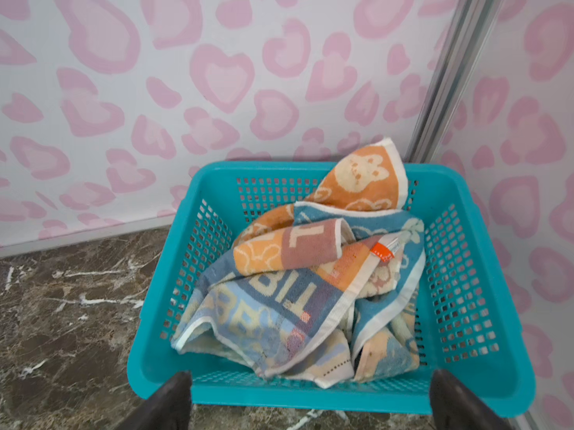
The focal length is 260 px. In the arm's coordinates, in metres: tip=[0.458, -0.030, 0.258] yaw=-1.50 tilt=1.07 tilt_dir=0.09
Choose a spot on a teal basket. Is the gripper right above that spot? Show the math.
Teal basket: pixel (302, 396)
Going straight down, the gripper lands at: (314, 408)
Error right in the picture ≈ -0.010 m
Error up in the picture ≈ 0.008 m
Picture right, in the arm's axes = (cos(yaw), sin(yaw)) = (cos(-1.50), sin(-1.50)) = (0.071, -0.997)
Picture up, in the arm's axes = (-sin(yaw), cos(yaw)) = (0.997, 0.071)
Move = error right × picture right + error up × picture up = -0.010 × (0.071, -0.997) + 0.008 × (0.997, 0.071) = (0.007, 0.011) m
New position = tip + move = (0.458, -0.030) + (0.007, 0.011) = (0.465, -0.019) m
Length of the move = √(0.007² + 0.011²) = 0.013 m
Lined up (within 0.02 m)? 0.013 < 0.02, so yes
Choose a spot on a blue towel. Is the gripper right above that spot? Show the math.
Blue towel: pixel (403, 264)
Going straight down, the gripper lands at: (314, 408)
Error right in the picture ≈ 0.118 m
Error up in the picture ≈ 0.151 m
Picture right, in the arm's axes = (cos(yaw), sin(yaw)) = (cos(-1.50), sin(-1.50)) = (0.071, -0.997)
Picture up, in the arm's axes = (-sin(yaw), cos(yaw)) = (0.997, 0.071)
Move = error right × picture right + error up × picture up = 0.118 × (0.071, -0.997) + 0.151 × (0.997, 0.071) = (0.159, -0.107) m
New position = tip + move = (0.458, -0.030) + (0.159, -0.107) = (0.617, -0.137) m
Length of the move = √(0.159² + (-0.107)²) = 0.192 m
Lined up (within 0.02 m)? 0.192 ≥ 0.02, so no
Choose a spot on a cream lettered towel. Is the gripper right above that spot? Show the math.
Cream lettered towel: pixel (261, 316)
Going straight down, the gripper lands at: (314, 408)
Error right in the picture ≈ -0.061 m
Error up in the picture ≈ 0.089 m
Picture right, in the arm's axes = (cos(yaw), sin(yaw)) = (cos(-1.50), sin(-1.50)) = (0.071, -0.997)
Picture up, in the arm's axes = (-sin(yaw), cos(yaw)) = (0.997, 0.071)
Move = error right × picture right + error up × picture up = -0.061 × (0.071, -0.997) + 0.089 × (0.997, 0.071) = (0.084, 0.067) m
New position = tip + move = (0.458, -0.030) + (0.084, 0.067) = (0.542, 0.037) m
Length of the move = √(0.084² + 0.067²) = 0.107 m
Lined up (within 0.02 m)? 0.107 ≥ 0.02, so no
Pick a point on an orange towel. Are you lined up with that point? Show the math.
Orange towel: pixel (363, 174)
Going straight down, the gripper lands at: (314, 408)
Error right in the picture ≈ 0.065 m
Error up in the picture ≈ 0.229 m
Picture right, in the arm's axes = (cos(yaw), sin(yaw)) = (cos(-1.50), sin(-1.50)) = (0.071, -0.997)
Picture up, in the arm's axes = (-sin(yaw), cos(yaw)) = (0.997, 0.071)
Move = error right × picture right + error up × picture up = 0.065 × (0.071, -0.997) + 0.229 × (0.997, 0.071) = (0.233, -0.049) m
New position = tip + move = (0.458, -0.030) + (0.233, -0.049) = (0.691, -0.079) m
Length of the move = √(0.233² + (-0.049)²) = 0.238 m
Lined up (within 0.02 m)? 0.238 ≥ 0.02, so no
